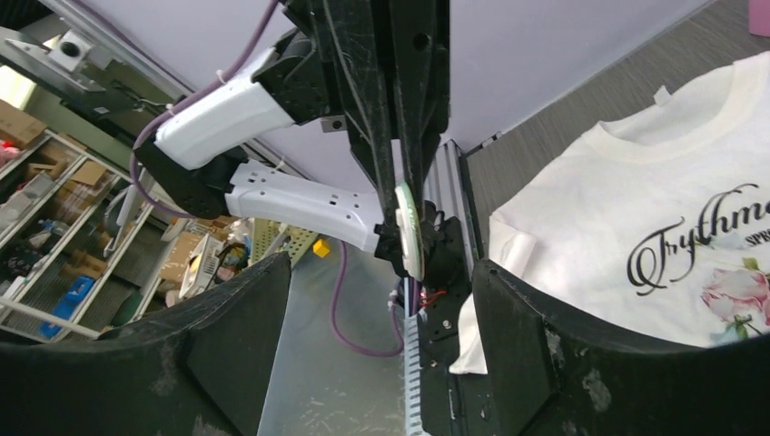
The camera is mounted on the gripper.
(1) Which way should the end effector shift to line up with the brooch seen at column 410, row 231, left or right?
Solution: right
